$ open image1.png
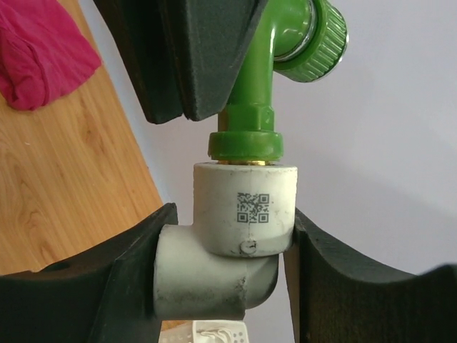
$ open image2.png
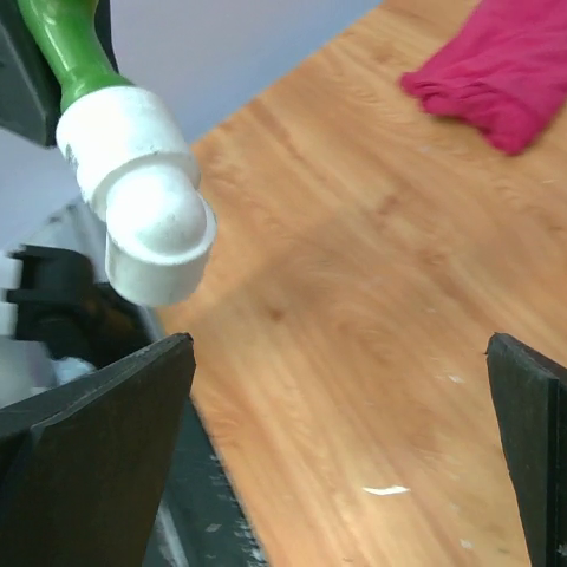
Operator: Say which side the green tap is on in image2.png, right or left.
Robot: Left
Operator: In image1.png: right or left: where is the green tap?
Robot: Right
